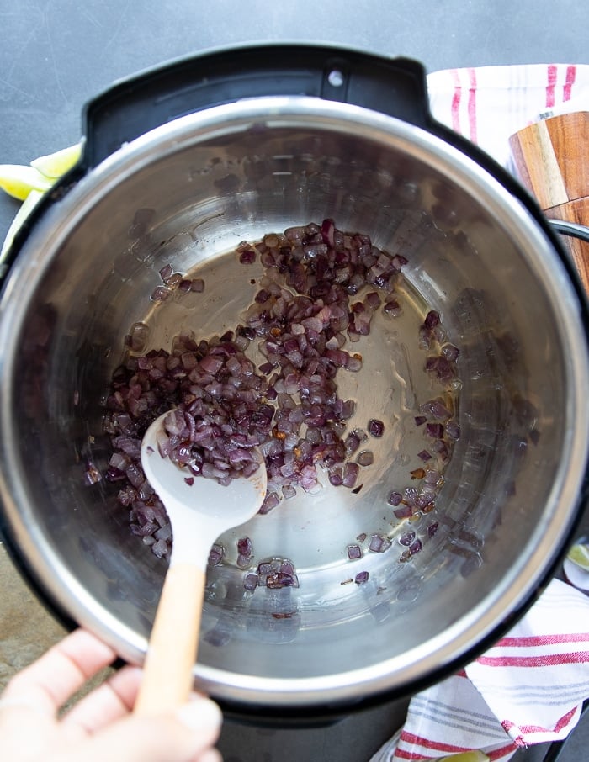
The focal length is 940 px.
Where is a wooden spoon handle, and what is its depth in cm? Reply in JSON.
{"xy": [173, 641], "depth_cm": 37.9}
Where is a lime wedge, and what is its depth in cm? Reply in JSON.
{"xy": [58, 161], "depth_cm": 53.4}
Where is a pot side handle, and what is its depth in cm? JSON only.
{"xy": [252, 82], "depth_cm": 39.8}
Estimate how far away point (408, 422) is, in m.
0.546
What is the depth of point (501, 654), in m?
0.520
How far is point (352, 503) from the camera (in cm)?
54.4
